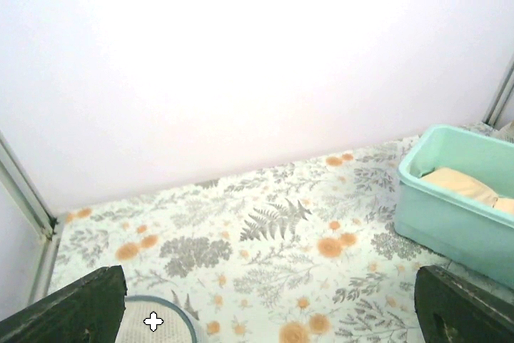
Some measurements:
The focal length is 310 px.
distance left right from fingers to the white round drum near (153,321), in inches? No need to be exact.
left 5 inches
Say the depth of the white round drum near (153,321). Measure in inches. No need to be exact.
approximately 12 inches
